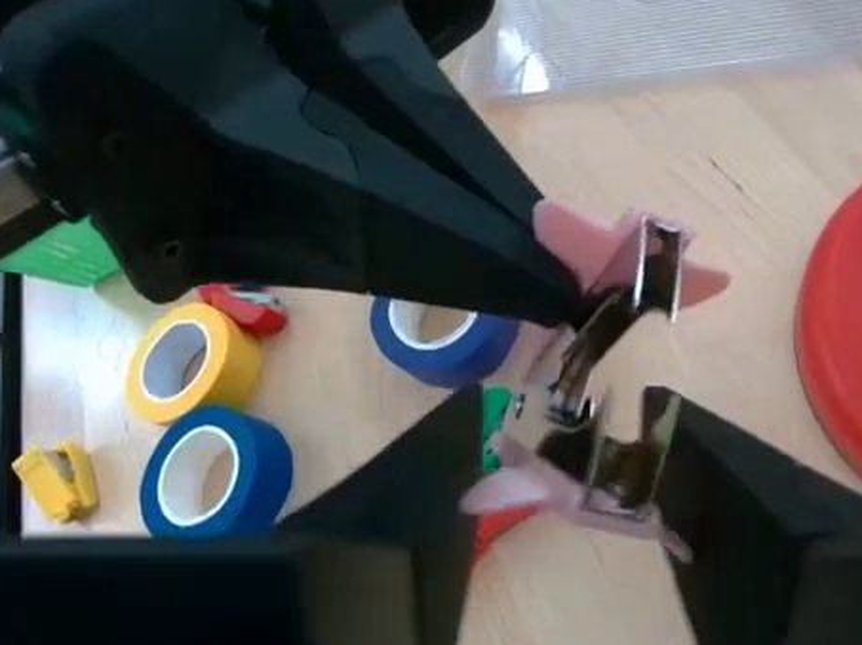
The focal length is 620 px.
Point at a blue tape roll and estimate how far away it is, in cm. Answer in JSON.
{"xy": [215, 430], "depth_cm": 26.9}
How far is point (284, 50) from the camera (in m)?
0.094
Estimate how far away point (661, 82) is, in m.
0.296
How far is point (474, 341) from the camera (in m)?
0.248
